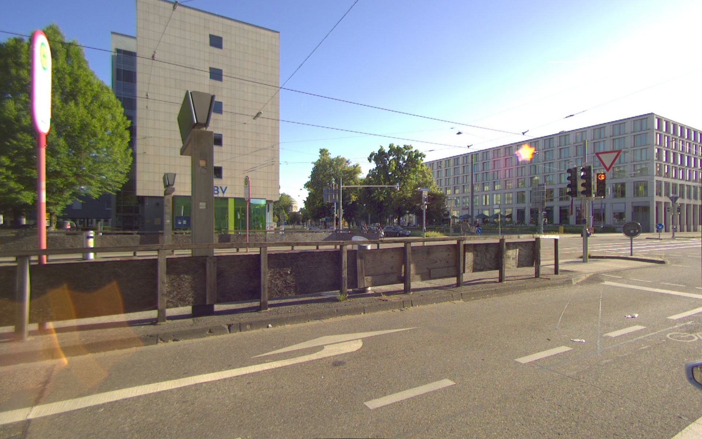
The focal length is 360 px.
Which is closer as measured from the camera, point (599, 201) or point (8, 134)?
point (8, 134)

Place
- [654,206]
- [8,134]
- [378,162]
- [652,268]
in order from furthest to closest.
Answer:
[654,206], [378,162], [8,134], [652,268]

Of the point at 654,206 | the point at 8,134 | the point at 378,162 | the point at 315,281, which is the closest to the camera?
the point at 315,281

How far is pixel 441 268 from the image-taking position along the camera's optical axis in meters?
7.59

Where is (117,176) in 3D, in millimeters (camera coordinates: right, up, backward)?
(-17469, 3256, -26685)

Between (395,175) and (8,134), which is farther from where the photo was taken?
(395,175)

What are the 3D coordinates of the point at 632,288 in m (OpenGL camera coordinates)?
(6.51, -1.48, -8.39)

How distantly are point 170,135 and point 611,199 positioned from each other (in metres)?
84.8

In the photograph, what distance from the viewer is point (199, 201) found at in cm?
537

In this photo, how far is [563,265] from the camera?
1205cm

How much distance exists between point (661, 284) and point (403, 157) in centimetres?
6077

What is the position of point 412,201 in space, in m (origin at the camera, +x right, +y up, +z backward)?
(10.17, 3.40, -61.94)

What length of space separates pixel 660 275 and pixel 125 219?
51775 mm

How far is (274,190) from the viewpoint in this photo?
4101 centimetres

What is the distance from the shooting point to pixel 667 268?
11.6 metres

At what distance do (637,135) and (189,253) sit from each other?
93064mm

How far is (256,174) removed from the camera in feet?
131

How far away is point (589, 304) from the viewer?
670cm

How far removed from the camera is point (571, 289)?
8.09 metres

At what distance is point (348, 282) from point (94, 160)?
1179 inches

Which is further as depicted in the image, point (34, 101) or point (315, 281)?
point (315, 281)

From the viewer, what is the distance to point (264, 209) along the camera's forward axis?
133 feet

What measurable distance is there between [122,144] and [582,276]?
1397 inches
